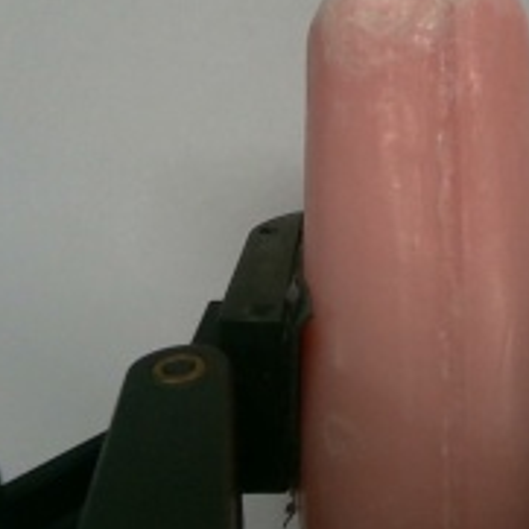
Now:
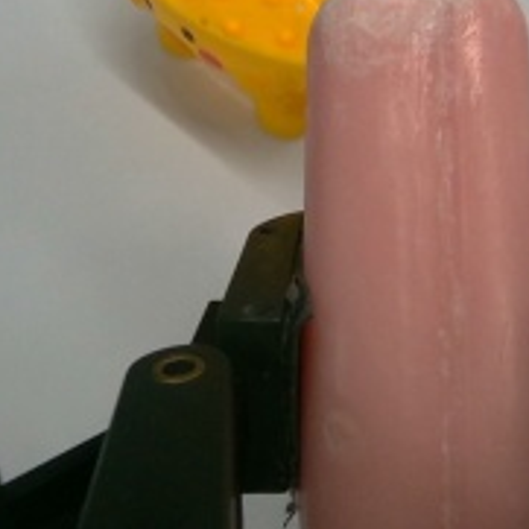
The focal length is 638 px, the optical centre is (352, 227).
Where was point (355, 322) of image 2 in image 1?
moved
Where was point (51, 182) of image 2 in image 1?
out of view
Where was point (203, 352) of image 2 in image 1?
on the gripper
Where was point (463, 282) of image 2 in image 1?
moved
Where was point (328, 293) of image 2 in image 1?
moved
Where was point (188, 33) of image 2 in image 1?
out of view
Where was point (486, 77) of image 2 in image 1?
moved
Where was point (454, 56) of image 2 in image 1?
moved
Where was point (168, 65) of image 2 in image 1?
out of view
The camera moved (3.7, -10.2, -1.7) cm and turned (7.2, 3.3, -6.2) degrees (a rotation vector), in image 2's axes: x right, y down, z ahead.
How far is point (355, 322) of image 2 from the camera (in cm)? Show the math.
Match in image 1: it moved, so can't triangulate
Estimated depth ≈ 7.6 cm
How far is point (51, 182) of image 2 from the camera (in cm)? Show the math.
Match in image 1: out of view, so can't triangulate
Estimated depth ≈ 24.0 cm
